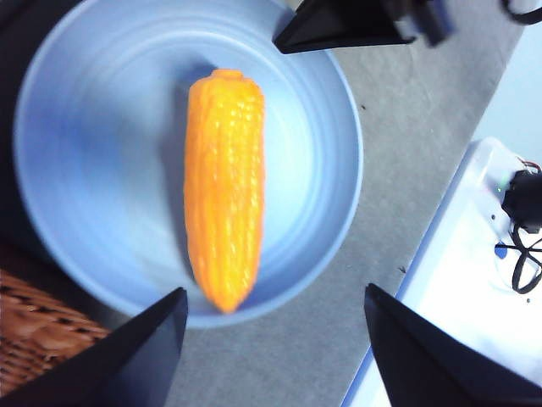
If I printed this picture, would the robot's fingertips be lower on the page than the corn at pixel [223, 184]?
Yes.

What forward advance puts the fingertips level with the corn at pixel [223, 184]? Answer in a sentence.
The along-axis distance from the fingertips to the corn at pixel [223, 184] works out to 4.4 inches.

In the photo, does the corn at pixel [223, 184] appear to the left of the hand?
Yes

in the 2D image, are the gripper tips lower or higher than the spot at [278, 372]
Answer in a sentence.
The gripper tips are higher in the 2D image.

